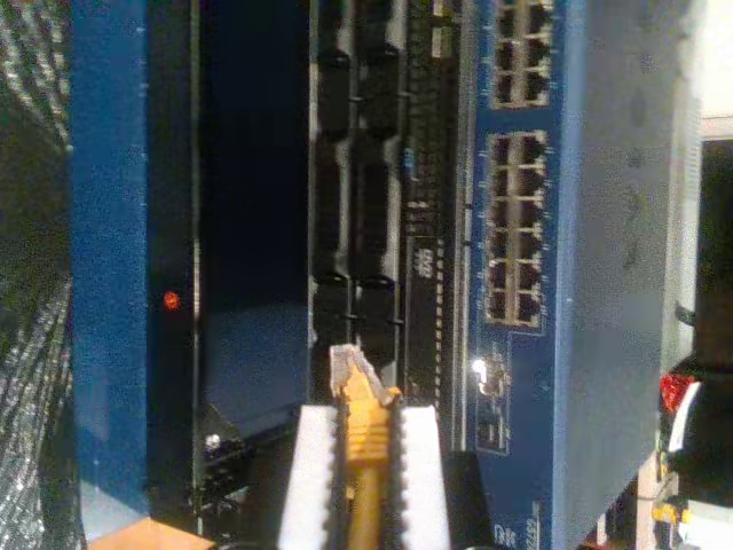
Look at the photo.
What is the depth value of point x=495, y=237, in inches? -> 12.5
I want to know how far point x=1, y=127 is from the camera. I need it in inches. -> 12.1
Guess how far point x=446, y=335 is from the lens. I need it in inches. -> 12.7
